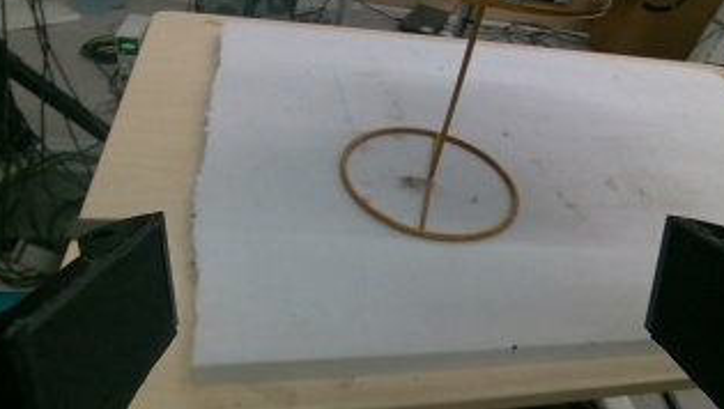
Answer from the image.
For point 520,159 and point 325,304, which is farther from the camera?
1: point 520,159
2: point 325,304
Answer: 1: point 520,159
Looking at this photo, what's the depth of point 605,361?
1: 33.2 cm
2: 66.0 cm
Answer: 1: 33.2 cm
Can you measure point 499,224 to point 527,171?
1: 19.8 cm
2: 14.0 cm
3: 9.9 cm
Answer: 3: 9.9 cm
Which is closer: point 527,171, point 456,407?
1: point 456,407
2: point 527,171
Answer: 1: point 456,407
